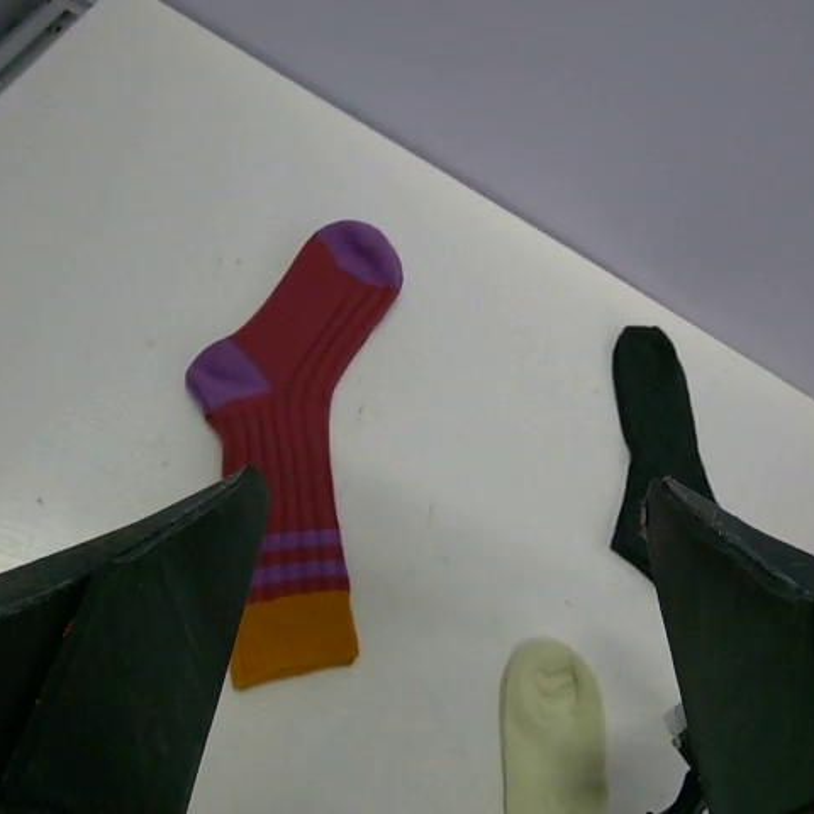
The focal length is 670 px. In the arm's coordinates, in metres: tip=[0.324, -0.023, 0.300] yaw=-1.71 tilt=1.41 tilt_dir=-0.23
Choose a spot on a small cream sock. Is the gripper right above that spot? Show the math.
Small cream sock: pixel (553, 704)
Going straight down, the gripper lands at: (217, 656)
Error right in the picture ≈ 0.226 m
Error up in the picture ≈ -0.012 m
Picture right, in the arm's axes = (cos(yaw), sin(yaw)) = (cos(-1.71), sin(-1.71)) = (-0.139, -0.990)
Picture up, in the arm's axes = (-sin(yaw), cos(yaw)) = (0.990, -0.139)
Move = error right × picture right + error up × picture up = 0.226 × (-0.139, -0.990) + (-0.012) × (0.990, -0.139) = (-0.043, -0.222) m
Goal = tip + move = (0.324, -0.023) + (-0.043, -0.222) = (0.281, -0.245) m
Length of the move = √((-0.043)² + (-0.222)²) = 0.226 m
Lined up (within 0.02 m)? 0.226 ≥ 0.02, so no
